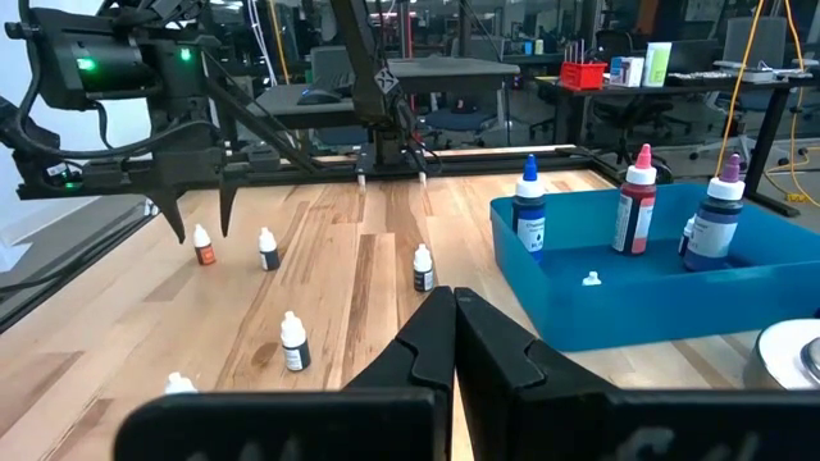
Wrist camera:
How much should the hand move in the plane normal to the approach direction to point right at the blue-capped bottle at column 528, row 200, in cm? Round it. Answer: Move the gripper 11 centimetres to the right and 6 centimetres down.
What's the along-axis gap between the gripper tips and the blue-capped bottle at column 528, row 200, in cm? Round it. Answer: It's 31 centimetres.
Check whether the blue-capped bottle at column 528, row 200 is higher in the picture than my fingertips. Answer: Yes.
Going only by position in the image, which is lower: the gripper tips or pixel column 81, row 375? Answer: In the image, pixel column 81, row 375 appears lower than the gripper tips.
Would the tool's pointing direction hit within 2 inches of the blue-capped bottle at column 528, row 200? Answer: no
